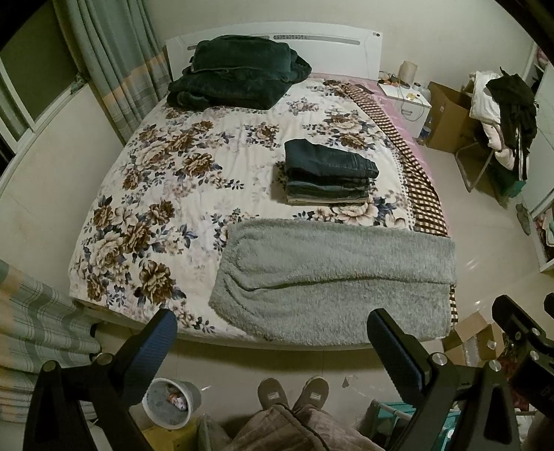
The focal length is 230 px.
The spot at pixel (328,80) is how far from the camera?
A) 0.929 meters B) 1.532 meters C) 2.526 meters
B) 1.532 meters
What's the spatial distance between the spot at pixel (184,362) and the spot at pixel (112,317)?
A) 1.791 meters B) 0.475 meters C) 1.151 meters D) 0.739 meters
B) 0.475 meters
Tell me: the spot at pixel (145,132) or the spot at pixel (184,362), which is nearer the camera?
A) the spot at pixel (184,362) B) the spot at pixel (145,132)
A) the spot at pixel (184,362)
Camera distance of the spot at pixel (289,125)?
A) 1.165 meters B) 0.643 meters
A) 1.165 meters
the spot at pixel (112,317) further from lens than the spot at pixel (212,125)
A) Yes B) No
B) No
How far away does the spot at pixel (290,113) sit from the point where this was shot?
A) 0.688 meters B) 2.192 meters C) 1.228 meters D) 3.914 meters
C) 1.228 meters
